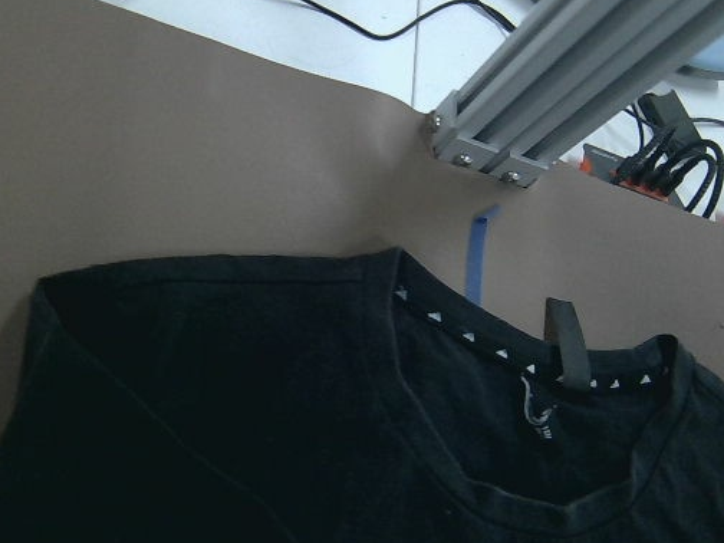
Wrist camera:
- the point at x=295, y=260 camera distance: 32 centimetres
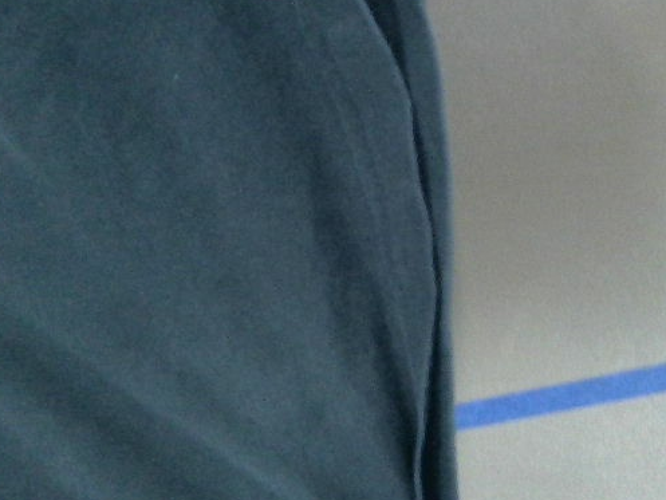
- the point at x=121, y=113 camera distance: 18 centimetres
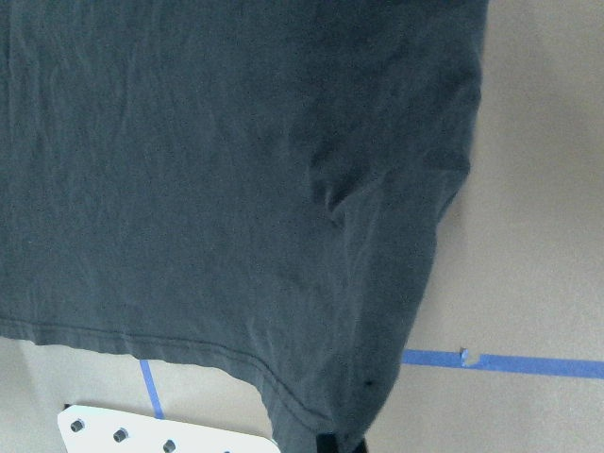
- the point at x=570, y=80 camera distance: 20 centimetres
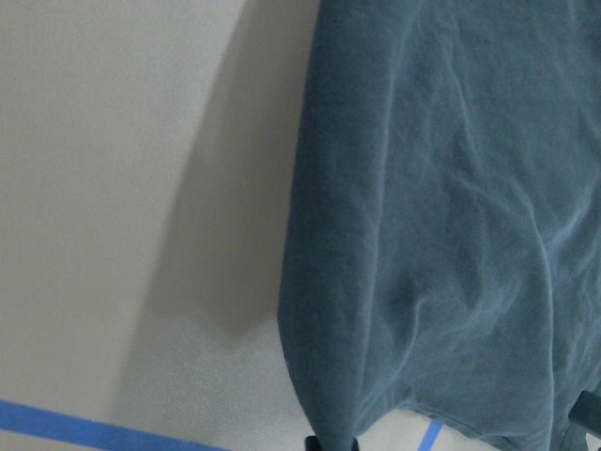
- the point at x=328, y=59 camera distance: 16 centimetres
